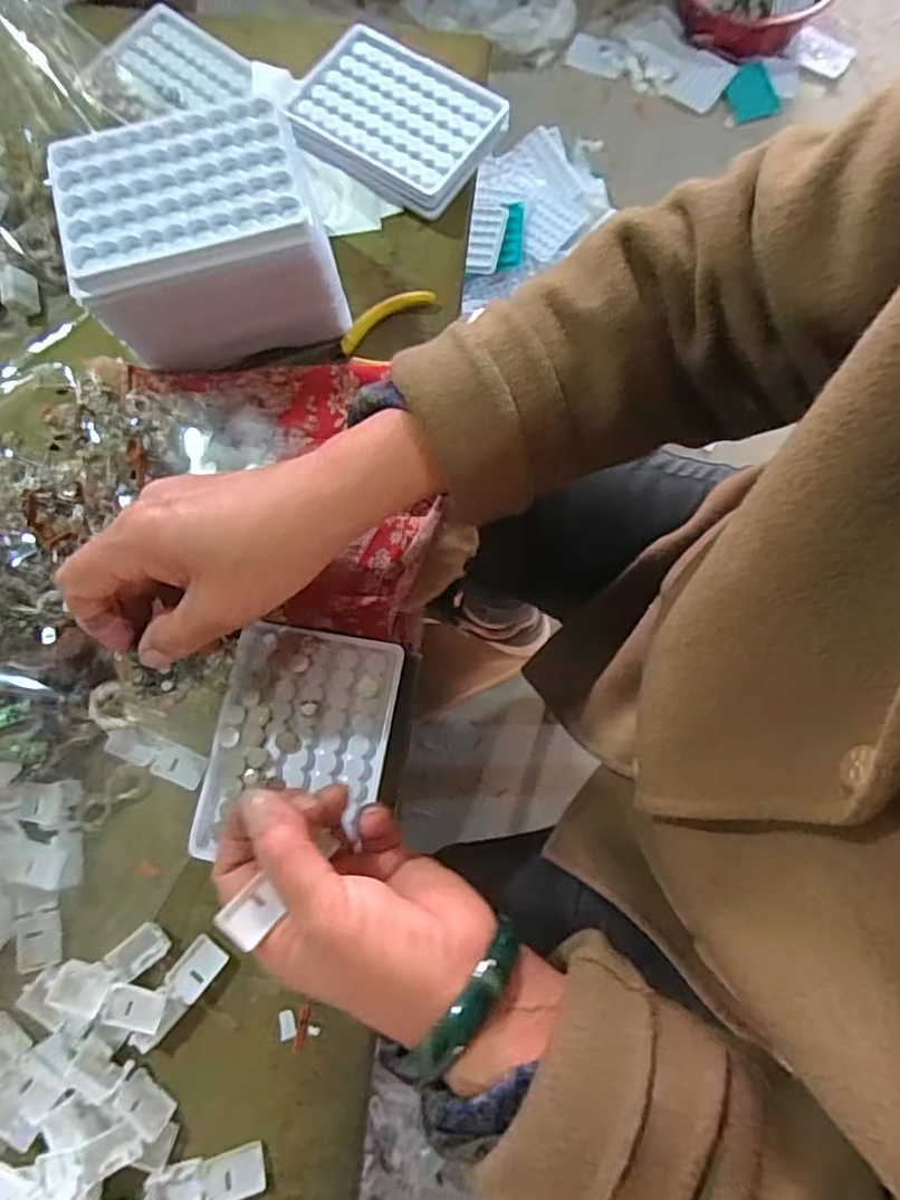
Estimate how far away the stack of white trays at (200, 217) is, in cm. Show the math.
Edges: (67, 281), (319, 219)
Physical size: about 15.1 cm
Apparent size = sqrt((319 - 67)^2 + (281 - 219)^2) = 260 px
Focal length: about 630 px
Depth = focal length * physical size / apparent size = 630 * 15.1 / 260 = 36.6 cm
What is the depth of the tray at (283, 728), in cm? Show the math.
Edges: (258, 623), (211, 863)
Physical size: about 13.4 cm
Apparent size = sqrt((258 - 211)^2 + (863 - 623)^2) = 245 px
Depth = focal length * physical size / apparent size = 630 * 13.4 / 245 = 34.5 cm
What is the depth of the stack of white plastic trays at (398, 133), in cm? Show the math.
Edges: (312, 67), (477, 169)
Physical size: about 13.2 cm
Apparent size = sqrt((477 - 312)^2 + (169 - 67)^2) = 194 px
Depth = focal length * physical size / apparent size = 630 * 13.2 / 194 = 42.9 cm
